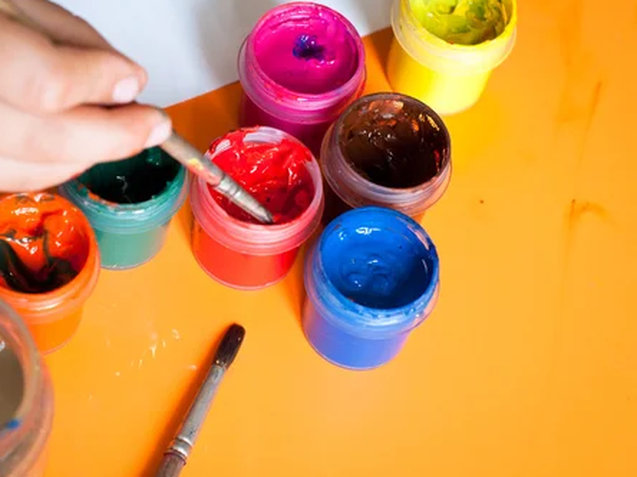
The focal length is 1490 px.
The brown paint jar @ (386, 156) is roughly 3.5 centimetres across.
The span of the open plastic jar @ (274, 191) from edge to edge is 3.4 centimetres.
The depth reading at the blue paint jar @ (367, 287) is 38.6 centimetres.
